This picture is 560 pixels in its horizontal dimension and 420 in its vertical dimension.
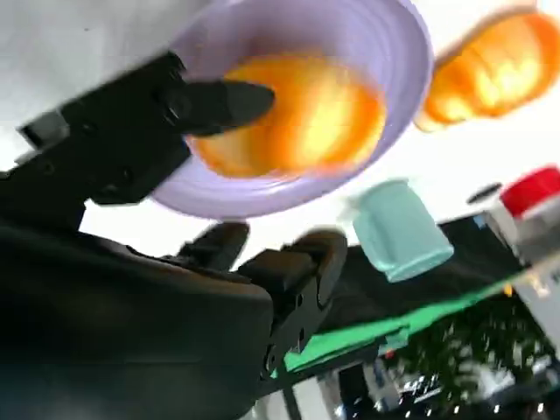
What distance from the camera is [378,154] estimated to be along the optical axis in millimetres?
278

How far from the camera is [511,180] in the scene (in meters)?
0.540

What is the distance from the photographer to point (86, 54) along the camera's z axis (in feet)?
0.521

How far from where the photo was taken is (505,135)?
0.390m

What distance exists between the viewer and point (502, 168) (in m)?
0.477

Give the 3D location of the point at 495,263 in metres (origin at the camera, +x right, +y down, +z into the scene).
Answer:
(0.570, 0.134, 0.900)

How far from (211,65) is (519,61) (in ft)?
0.641

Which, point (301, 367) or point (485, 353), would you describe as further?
point (485, 353)

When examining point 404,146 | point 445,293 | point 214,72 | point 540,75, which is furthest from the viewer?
point 445,293

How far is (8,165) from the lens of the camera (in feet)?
0.634

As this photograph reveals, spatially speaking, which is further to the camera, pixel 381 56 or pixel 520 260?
pixel 520 260

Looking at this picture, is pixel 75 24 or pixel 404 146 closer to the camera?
pixel 75 24

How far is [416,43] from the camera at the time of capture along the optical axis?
0.193 meters

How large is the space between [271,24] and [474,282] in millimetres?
899

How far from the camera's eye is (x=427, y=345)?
395.6 centimetres

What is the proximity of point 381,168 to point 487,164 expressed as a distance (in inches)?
7.56

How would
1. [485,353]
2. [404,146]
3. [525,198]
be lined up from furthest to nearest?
[485,353], [525,198], [404,146]

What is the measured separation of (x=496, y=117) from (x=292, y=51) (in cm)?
18.0

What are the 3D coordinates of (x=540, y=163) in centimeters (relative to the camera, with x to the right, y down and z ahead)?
(39.2, -7.6, 51.1)

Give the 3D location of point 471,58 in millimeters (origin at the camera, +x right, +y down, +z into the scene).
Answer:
(128, -104, 227)

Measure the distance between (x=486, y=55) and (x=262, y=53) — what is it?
0.494 feet

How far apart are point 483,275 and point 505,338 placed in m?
3.313

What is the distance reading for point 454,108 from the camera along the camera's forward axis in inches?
9.60
